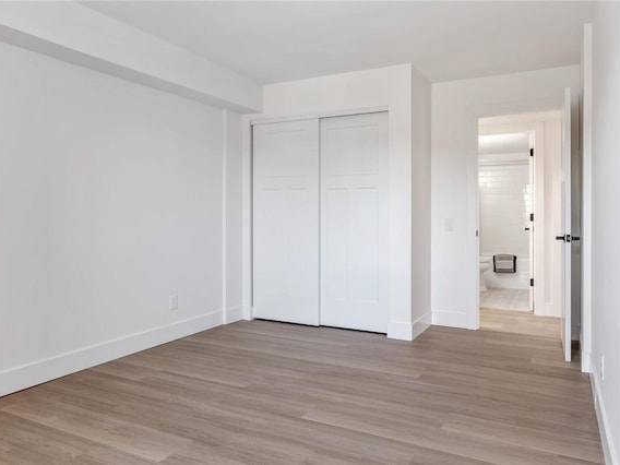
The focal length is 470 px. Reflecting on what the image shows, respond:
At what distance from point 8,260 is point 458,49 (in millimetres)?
3588

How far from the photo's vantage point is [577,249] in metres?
4.38

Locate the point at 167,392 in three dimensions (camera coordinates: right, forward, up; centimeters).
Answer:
(-89, 293, -100)

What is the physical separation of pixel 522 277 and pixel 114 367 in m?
6.19

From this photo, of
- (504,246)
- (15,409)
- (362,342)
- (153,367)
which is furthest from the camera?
(504,246)

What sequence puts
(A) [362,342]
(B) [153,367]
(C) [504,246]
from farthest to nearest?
(C) [504,246], (A) [362,342], (B) [153,367]

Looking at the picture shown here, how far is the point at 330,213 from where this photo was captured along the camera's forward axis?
4.65 metres

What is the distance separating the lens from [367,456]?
2.14 metres

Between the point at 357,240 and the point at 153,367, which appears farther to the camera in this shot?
the point at 357,240

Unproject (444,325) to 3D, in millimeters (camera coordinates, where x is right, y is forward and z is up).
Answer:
(1357, 4702, -939)

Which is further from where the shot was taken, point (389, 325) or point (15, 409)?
point (389, 325)

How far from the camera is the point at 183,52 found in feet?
12.5

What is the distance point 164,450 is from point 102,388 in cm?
102

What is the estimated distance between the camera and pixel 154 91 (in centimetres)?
389

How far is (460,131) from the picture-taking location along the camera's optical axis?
4628 mm

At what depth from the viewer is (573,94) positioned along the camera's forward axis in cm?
419

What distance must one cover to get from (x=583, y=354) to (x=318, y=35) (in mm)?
2990

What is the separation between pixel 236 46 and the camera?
147 inches

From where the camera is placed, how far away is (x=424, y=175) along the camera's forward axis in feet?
14.8

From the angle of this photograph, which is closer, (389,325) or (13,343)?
(13,343)

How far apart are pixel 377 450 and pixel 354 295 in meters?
2.37

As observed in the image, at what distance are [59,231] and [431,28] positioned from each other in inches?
117

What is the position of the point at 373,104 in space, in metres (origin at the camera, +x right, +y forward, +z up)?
(0.59, 4.31, 1.18)
